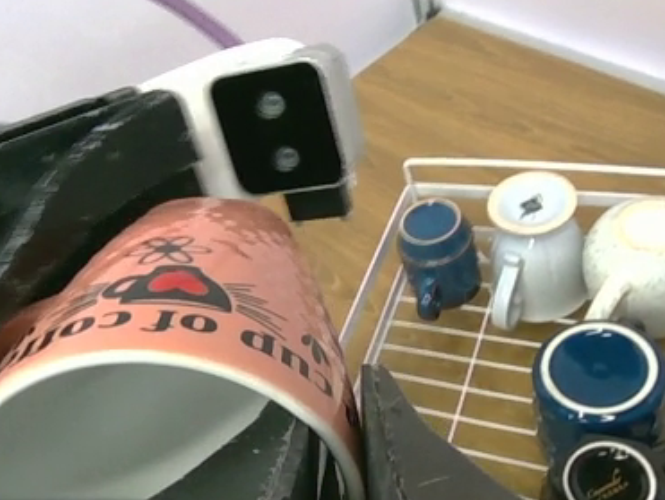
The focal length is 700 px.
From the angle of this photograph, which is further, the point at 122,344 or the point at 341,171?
the point at 341,171

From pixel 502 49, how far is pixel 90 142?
81.9 centimetres

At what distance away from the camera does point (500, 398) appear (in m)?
0.572

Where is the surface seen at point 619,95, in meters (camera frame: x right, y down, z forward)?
(0.321, -0.171, 0.789)

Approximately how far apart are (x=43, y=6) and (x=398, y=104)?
41.5 cm

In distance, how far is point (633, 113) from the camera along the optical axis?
29.95 inches

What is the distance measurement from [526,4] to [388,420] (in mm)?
892

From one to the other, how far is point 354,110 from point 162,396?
13.1 centimetres

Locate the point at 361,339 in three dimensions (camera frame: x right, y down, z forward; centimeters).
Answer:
(3.0, 8.4, 66.3)

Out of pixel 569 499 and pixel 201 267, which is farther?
pixel 569 499

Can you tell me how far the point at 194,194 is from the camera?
0.217m

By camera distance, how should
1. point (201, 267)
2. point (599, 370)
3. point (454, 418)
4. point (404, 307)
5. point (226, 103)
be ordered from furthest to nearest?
1. point (404, 307)
2. point (454, 418)
3. point (599, 370)
4. point (226, 103)
5. point (201, 267)

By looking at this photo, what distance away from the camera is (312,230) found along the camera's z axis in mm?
786

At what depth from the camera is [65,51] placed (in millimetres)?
781

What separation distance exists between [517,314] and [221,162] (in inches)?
14.75

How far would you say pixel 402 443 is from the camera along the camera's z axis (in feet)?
0.304

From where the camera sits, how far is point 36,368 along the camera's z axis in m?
0.100

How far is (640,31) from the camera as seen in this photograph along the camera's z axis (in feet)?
2.545

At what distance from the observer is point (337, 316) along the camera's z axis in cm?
69.1

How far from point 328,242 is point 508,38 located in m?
0.386

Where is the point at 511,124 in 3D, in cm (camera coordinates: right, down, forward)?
(20.7, -14.3, 80.9)

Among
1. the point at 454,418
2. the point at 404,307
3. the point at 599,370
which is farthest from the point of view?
the point at 404,307

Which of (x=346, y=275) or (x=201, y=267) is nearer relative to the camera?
(x=201, y=267)
